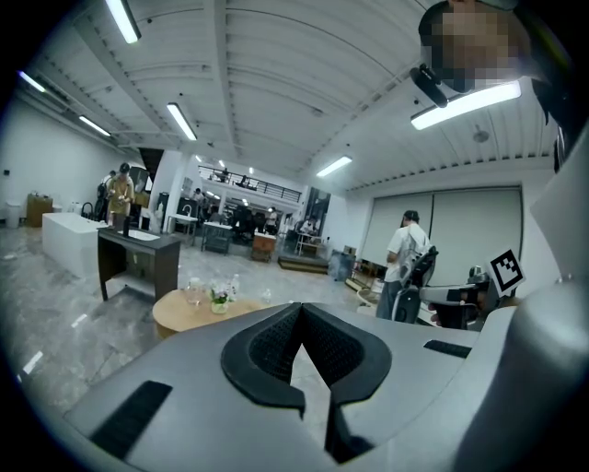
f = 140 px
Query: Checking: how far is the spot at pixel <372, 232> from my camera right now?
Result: 3.57 m
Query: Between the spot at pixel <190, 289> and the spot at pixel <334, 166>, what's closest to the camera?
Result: the spot at pixel <190, 289>
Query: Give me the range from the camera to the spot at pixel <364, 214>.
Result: 3.78 m
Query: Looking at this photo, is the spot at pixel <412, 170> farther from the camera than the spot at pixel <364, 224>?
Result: no
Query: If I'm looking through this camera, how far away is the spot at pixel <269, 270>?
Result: 3.26 m
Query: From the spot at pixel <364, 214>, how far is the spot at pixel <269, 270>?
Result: 3.04 m
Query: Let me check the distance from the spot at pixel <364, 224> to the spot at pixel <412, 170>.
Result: 1.88 m
